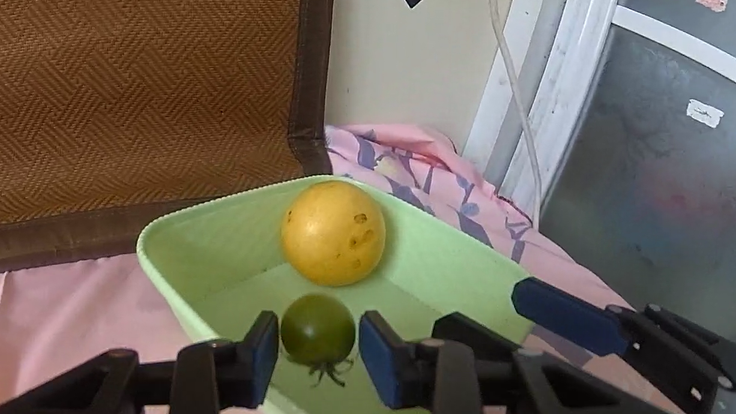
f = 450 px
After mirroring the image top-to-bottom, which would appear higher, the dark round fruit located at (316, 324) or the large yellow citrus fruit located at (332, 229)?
the dark round fruit
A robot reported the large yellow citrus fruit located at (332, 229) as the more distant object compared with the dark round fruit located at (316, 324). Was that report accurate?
yes
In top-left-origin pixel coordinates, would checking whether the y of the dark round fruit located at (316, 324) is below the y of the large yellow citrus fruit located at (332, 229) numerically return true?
no
